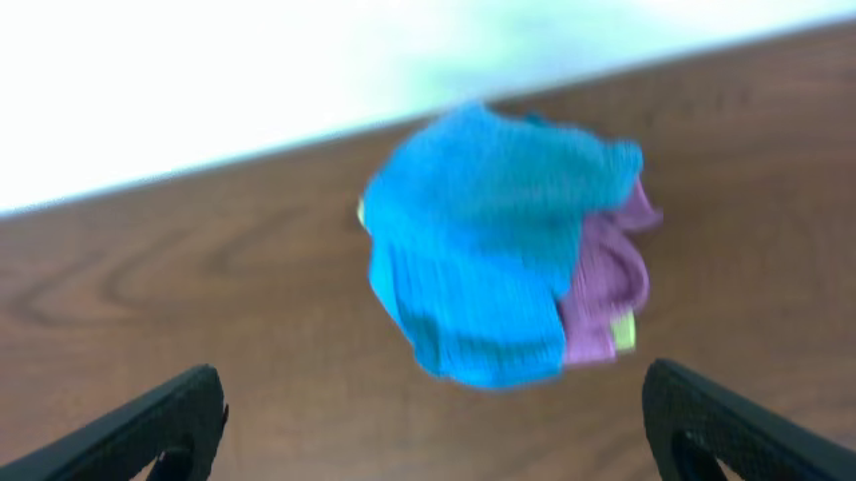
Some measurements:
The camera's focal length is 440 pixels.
[request] Does the blue cloth at (486,189) span less than 0.06 m in width? Answer in JSON.
[reply] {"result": false}
[request] Measured from the blue cloth at (486,189), is the purple cloth at (607,294) up or down in the camera frame? Answer in JSON.
[reply] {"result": "down"}
